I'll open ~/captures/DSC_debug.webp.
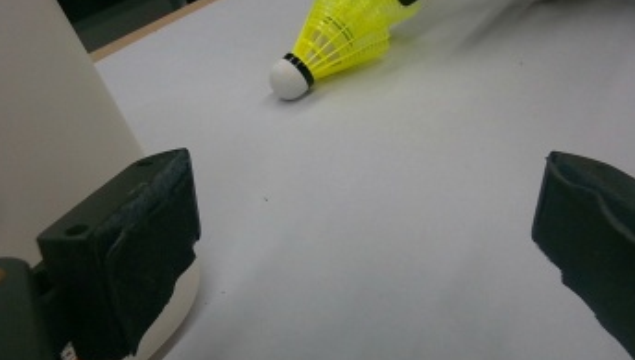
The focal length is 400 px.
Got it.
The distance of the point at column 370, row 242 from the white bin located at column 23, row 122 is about 0.127 m.
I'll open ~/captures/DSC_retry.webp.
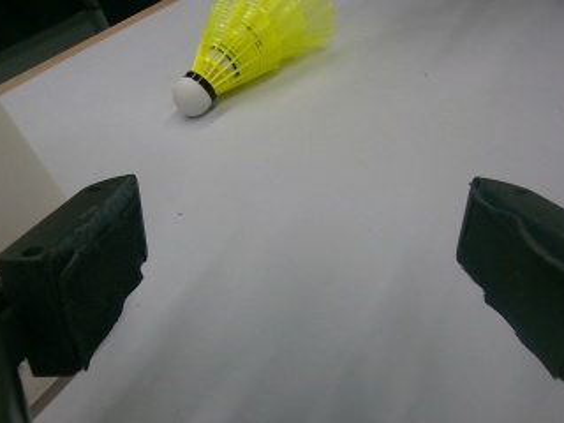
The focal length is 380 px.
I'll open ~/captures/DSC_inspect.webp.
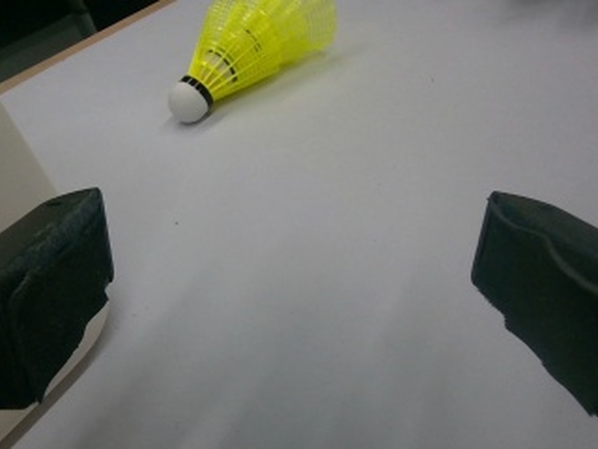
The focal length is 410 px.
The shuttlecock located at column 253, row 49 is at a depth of 0.278 m.
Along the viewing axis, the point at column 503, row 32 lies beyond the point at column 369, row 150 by 0.087 m.
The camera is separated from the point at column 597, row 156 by 0.207 m.
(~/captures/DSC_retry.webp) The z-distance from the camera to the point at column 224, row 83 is 0.270 m.
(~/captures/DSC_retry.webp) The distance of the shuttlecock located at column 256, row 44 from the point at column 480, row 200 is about 0.228 m.
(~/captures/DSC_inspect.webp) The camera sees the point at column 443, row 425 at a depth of 0.127 m.
